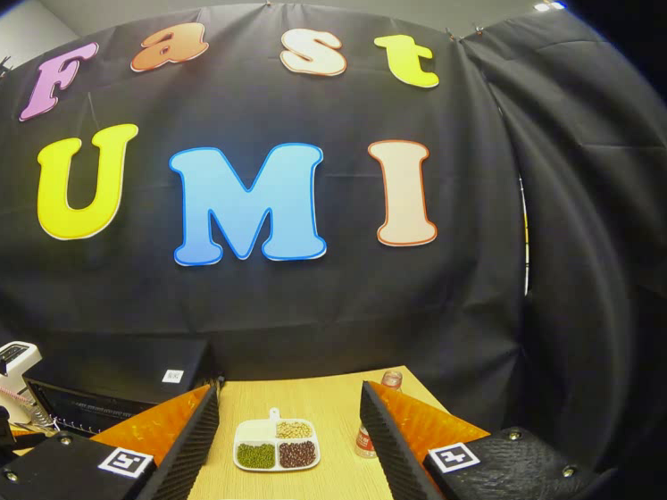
Q1. So how far away from us is the spot at pixel (146, 181) in this picture?
Options: 108.1 cm | 54.5 cm | 214.5 cm | 27.4 cm
A1. 54.5 cm

Q2. So how far away from us is the spot at pixel (354, 345) in this picture?
Options: 224.0 cm | 71.1 cm | 126.2 cm | 397.5 cm
A2. 71.1 cm

Q3. So how far away from us is the spot at pixel (452, 295) in this picture?
Options: 124.2 cm | 48.5 cm | 77.6 cm | 30.3 cm
A3. 77.6 cm

Q4. So how far away from us is the spot at pixel (167, 327) in this picture?
Options: 85.1 cm | 57.8 cm | 39.2 cm
A4. 57.8 cm

